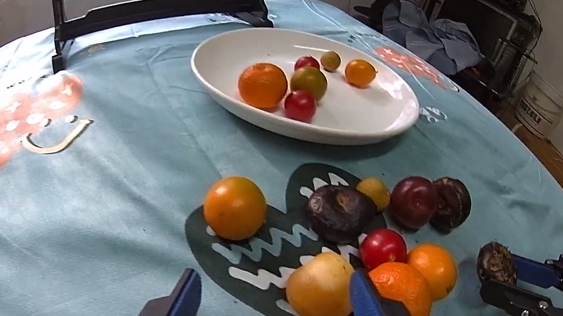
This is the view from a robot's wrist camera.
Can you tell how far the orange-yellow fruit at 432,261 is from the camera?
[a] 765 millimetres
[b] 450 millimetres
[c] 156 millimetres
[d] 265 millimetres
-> c
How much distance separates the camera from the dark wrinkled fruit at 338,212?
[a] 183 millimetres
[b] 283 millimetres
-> a
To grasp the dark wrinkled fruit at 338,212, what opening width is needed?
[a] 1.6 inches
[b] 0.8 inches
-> a
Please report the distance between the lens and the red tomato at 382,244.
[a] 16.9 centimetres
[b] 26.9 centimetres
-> a
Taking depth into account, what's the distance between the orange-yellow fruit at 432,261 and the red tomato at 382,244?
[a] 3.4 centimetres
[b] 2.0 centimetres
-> a
